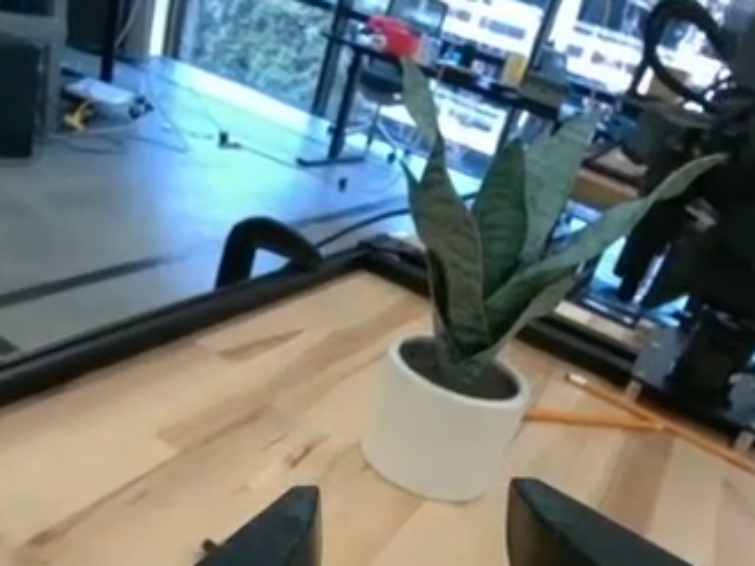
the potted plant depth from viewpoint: 44.2 cm
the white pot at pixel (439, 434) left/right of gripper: right
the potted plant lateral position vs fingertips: right: 8.3 cm
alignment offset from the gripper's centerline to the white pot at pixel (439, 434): right: 4.8 cm, down: 12.8 cm
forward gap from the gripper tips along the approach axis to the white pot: 32.2 cm
